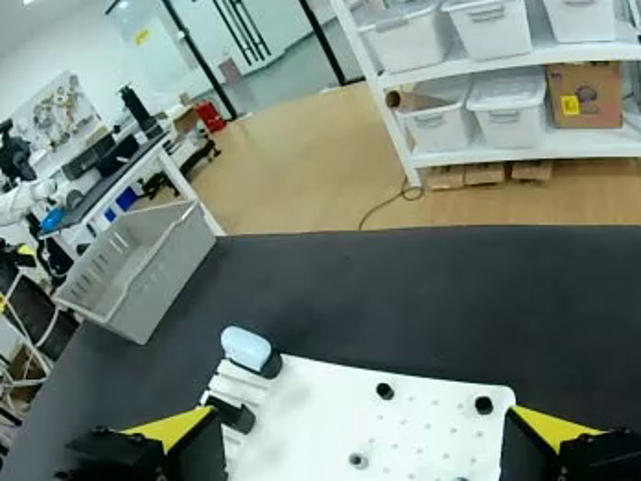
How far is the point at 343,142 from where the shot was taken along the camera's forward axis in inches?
101.97

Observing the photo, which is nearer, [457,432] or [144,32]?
[457,432]

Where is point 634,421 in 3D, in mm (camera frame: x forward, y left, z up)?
(175, -206, -118)

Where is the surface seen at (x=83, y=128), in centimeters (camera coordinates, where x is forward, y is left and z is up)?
(358.5, 262.2, 126.9)

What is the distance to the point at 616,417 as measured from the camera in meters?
0.186

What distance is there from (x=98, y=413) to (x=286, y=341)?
33.2 cm

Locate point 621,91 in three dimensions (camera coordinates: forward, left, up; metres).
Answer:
(1.113, -1.144, 0.634)

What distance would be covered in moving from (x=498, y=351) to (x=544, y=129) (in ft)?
4.900

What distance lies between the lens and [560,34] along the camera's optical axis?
3.438 feet

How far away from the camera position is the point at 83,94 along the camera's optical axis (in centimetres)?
356.4

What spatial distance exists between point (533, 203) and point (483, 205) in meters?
0.214

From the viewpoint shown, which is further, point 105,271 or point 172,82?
point 172,82

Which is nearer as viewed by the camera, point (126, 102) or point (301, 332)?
point (301, 332)

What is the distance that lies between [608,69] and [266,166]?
7.713ft

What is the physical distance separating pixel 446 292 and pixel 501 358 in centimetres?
9.0

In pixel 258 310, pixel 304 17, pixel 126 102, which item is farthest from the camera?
pixel 304 17

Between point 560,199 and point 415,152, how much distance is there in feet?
2.302

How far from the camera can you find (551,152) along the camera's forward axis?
134.8 centimetres

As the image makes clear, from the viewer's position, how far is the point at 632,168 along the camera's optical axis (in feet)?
4.082

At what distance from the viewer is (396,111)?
5.210 feet

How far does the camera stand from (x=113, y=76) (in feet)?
13.151

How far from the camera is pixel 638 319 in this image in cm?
22.4

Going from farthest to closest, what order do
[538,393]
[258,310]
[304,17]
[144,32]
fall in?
1. [144,32]
2. [304,17]
3. [258,310]
4. [538,393]
